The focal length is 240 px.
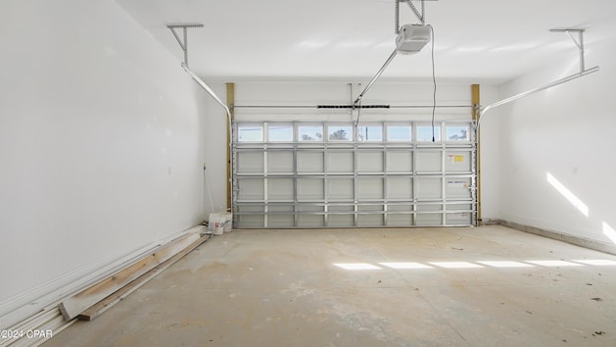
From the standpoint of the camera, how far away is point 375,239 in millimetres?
4551

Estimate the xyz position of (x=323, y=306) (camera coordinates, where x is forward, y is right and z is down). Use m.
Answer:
(2.19, 0.14, 1.20)

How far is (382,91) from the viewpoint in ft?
18.7

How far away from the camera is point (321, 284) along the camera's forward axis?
2632 millimetres

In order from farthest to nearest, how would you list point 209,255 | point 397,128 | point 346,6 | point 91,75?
1. point 397,128
2. point 209,255
3. point 346,6
4. point 91,75

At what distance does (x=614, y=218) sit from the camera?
367cm

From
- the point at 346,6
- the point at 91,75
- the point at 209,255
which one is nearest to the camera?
the point at 91,75

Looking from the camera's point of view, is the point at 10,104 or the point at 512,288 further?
the point at 512,288

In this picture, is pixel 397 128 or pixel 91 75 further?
pixel 397 128

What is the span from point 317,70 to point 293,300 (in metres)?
4.17

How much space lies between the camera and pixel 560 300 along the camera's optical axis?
229 cm

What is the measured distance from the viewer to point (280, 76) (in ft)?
17.1

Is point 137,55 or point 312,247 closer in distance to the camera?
point 137,55

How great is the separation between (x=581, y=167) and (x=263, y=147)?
581cm

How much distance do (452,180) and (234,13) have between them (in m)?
5.57

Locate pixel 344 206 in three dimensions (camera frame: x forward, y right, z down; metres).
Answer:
(5.62, 0.84, 0.76)

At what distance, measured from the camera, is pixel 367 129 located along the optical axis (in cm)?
575

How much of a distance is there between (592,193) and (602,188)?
152mm

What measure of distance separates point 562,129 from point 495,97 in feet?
5.89

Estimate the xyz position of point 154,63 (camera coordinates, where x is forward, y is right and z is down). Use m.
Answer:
(3.58, -2.28, -1.64)

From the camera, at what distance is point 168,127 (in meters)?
4.01

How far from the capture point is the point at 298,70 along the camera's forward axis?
484 centimetres

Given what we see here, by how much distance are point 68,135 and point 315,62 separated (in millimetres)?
3680
